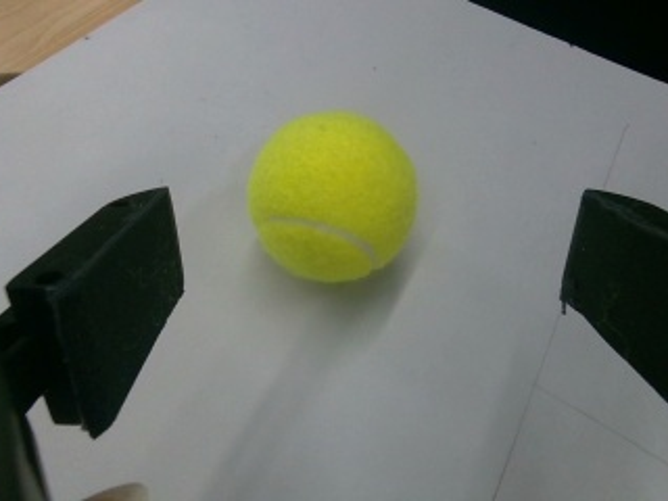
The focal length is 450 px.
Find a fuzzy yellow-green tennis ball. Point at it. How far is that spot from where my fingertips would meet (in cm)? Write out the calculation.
Where the fingertips would meet: at (363, 230), depth ≈ 10.8 cm
Fuzzy yellow-green tennis ball: at (332, 186), depth ≈ 15.1 cm
Forward = object depth - fingertip depth = 15.1 - 10.8 = 4.3 cm
Right of the fingertips ≈ -0.8 cm
Down from the fingertips ≈ -1.7 cm
Straight-line distance = √(forward² + right² + down²) = √(4.3² + (-0.8)² + (-1.7)²) = 4.7 cm
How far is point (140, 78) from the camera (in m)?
0.253
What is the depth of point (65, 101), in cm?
23.7
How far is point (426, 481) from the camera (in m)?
0.162
